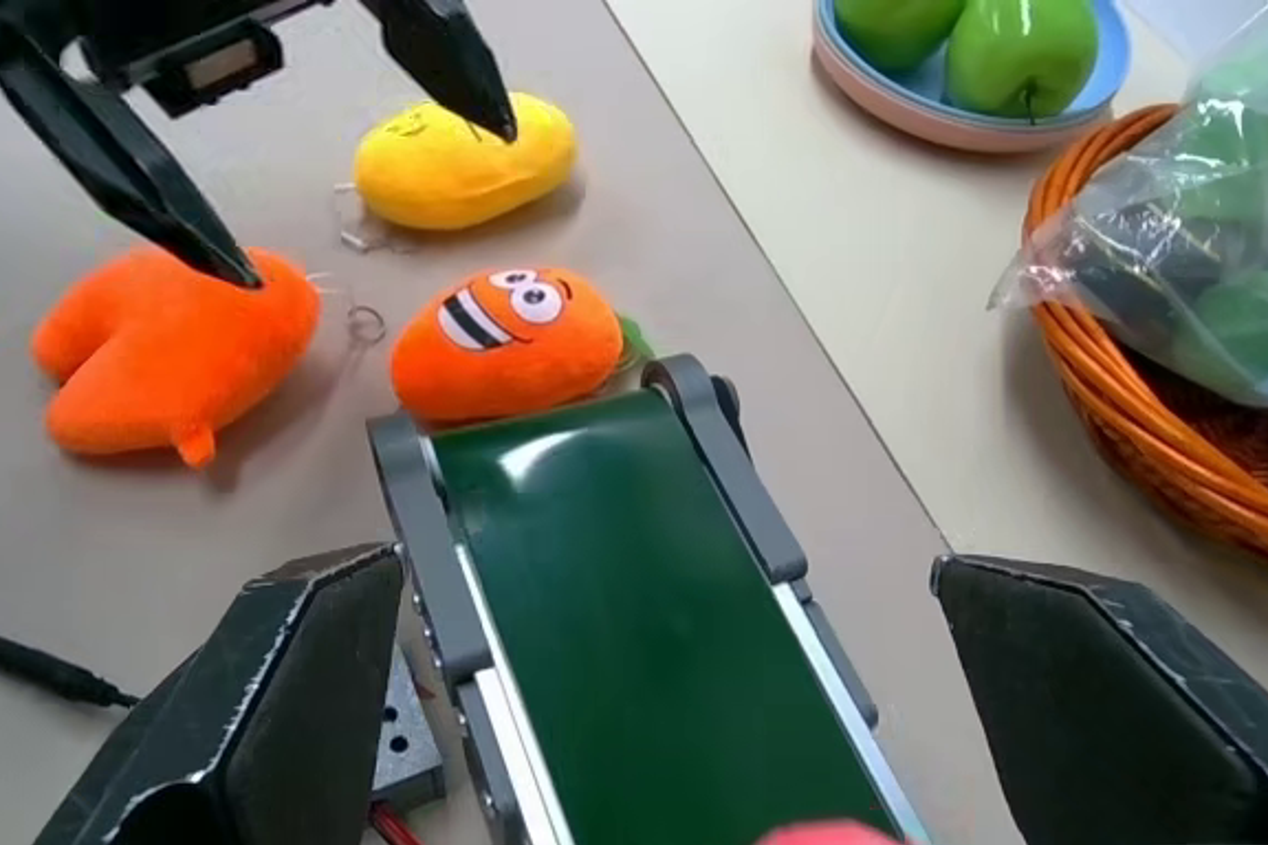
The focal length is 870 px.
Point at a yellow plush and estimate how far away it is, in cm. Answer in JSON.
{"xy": [465, 161], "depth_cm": 38.5}
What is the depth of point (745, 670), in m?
0.25
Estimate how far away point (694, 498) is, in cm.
28.0
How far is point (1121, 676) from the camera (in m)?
0.07
